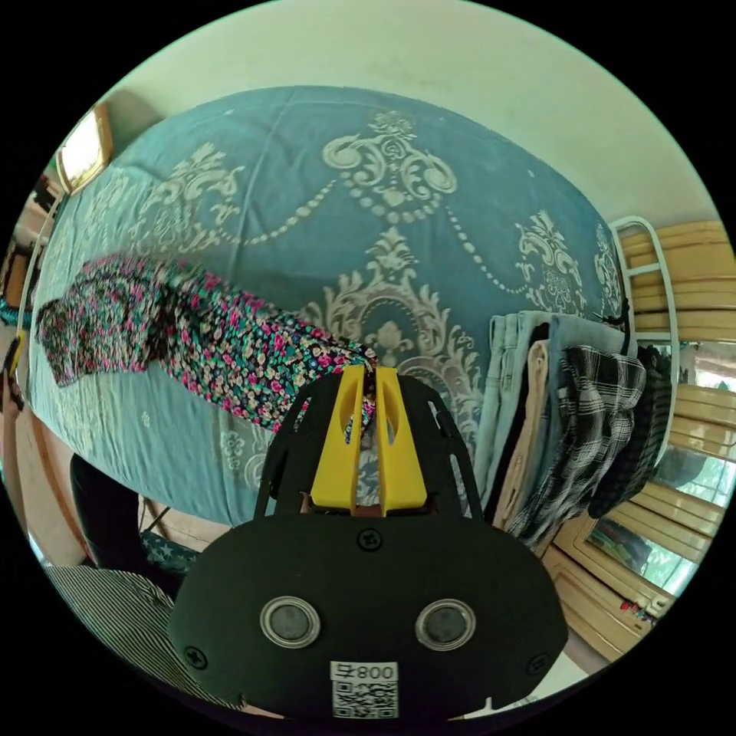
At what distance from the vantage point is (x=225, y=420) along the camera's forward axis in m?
0.32

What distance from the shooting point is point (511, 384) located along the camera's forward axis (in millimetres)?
351

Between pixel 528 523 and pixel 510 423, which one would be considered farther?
pixel 510 423

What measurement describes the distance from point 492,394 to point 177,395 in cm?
59.2

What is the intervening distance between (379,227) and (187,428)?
1.674ft

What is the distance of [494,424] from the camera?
37.6 centimetres

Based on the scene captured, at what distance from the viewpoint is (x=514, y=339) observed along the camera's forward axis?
0.34m

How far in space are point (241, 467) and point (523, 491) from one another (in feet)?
1.65

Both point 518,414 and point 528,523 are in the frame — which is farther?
point 518,414

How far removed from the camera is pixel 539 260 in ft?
1.30

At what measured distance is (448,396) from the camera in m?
0.38

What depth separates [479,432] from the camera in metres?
0.38

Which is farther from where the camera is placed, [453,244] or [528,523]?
[453,244]

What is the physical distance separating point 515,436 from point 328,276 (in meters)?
0.44

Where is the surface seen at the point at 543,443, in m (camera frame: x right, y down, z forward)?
(0.278, 0.108, 0.263)

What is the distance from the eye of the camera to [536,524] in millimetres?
224

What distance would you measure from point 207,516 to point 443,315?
0.63 meters

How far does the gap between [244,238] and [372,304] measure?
0.27 metres

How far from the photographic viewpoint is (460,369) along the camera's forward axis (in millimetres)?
373

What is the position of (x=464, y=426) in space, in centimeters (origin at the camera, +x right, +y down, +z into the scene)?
(18.8, 10.0, 38.6)

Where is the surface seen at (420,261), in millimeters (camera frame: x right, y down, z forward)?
(94, -203, 348)
